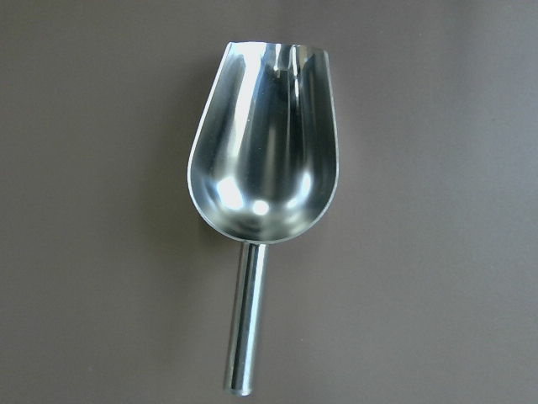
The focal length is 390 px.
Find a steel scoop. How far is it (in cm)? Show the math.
Location: (262, 176)
Edges: (191, 195), (306, 230)
Size in pixels = sqrt((306 - 191)^2 + (230 - 195)^2) = 120 px
Real size ≈ 7.6 cm
Distance = focal length * real size / size in pixels = 390 * 7.6 / 120 = 24.7 cm
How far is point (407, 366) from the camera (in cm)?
28.4
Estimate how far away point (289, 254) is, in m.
0.288
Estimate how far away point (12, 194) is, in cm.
30.5
